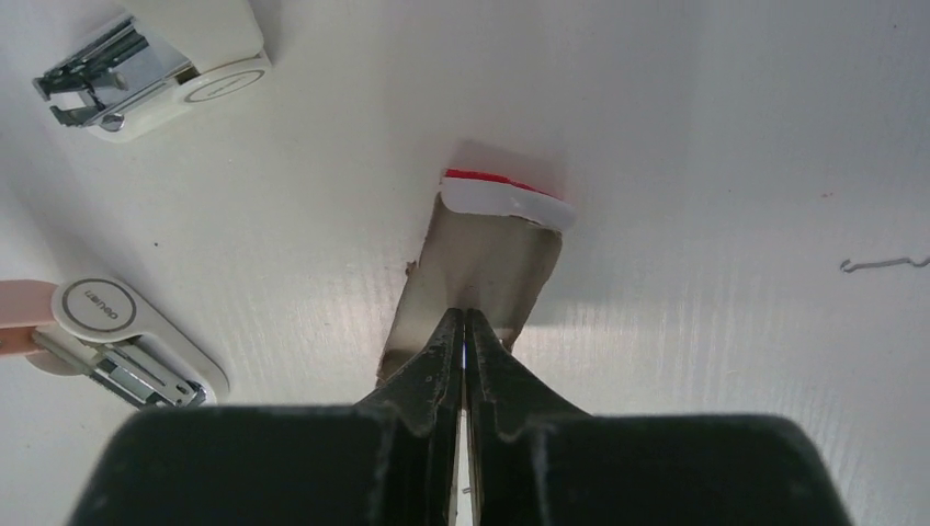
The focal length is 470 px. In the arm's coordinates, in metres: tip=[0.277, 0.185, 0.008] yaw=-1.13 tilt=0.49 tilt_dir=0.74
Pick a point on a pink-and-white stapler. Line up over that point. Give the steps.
Pink-and-white stapler: pixel (116, 328)
Where the gripper would land: (464, 313)
Error right in the image ≈ -0.115 m
Error up in the image ≈ -0.008 m
Image right, in the arm's axes = (cos(yaw), sin(yaw)) = (cos(-1.13), sin(-1.13)) = (0.427, -0.904)
Image up, in the arm's axes = (-sin(yaw), cos(yaw)) = (0.904, 0.427)
Move = error right · image right + error up · image up = -0.115 · (0.427, -0.904) + (-0.008) · (0.904, 0.427) = (-0.056, 0.101) m
Target = tip + move = (0.277, 0.185) + (-0.056, 0.101) = (0.221, 0.286) m
Distance to move = √((-0.056)² + 0.101²) = 0.115 m
Lined up to begin with (within 0.02 m)? 0.115 ≥ 0.02, so no
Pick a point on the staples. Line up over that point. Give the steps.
Staples: pixel (481, 258)
Where the gripper would land: (464, 313)
Error right in the image ≈ 0.006 m
Error up in the image ≈ 0.022 m
Image right, in the arm's axes = (cos(yaw), sin(yaw)) = (cos(-1.13), sin(-1.13)) = (0.427, -0.904)
Image up, in the arm's axes = (-sin(yaw), cos(yaw)) = (0.904, 0.427)
Move = error right · image right + error up · image up = 0.006 · (0.427, -0.904) + 0.022 · (0.904, 0.427) = (0.022, 0.004) m
Target = tip + move = (0.277, 0.185) + (0.022, 0.004) = (0.299, 0.189) m
Distance to move = √(0.022² + 0.004²) = 0.022 m
Lined up to begin with (within 0.02 m)? 0.022 ≥ 0.02, so no
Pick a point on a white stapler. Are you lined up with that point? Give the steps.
White stapler: pixel (154, 60)
Where the gripper would land: (464, 313)
Error right in the image ≈ -0.081 m
Error up in the image ≈ 0.075 m
Image right, in the arm's axes = (cos(yaw), sin(yaw)) = (cos(-1.13), sin(-1.13)) = (0.427, -0.904)
Image up, in the arm's axes = (-sin(yaw), cos(yaw)) = (0.904, 0.427)
Move = error right · image right + error up · image up = -0.081 · (0.427, -0.904) + 0.075 · (0.904, 0.427) = (0.033, 0.105) m
Target = tip + move = (0.277, 0.185) + (0.033, 0.105) = (0.310, 0.290) m
Distance to move = √(0.033² + 0.105²) = 0.110 m
Lined up (within 0.02 m)? 0.110 ≥ 0.02, so no
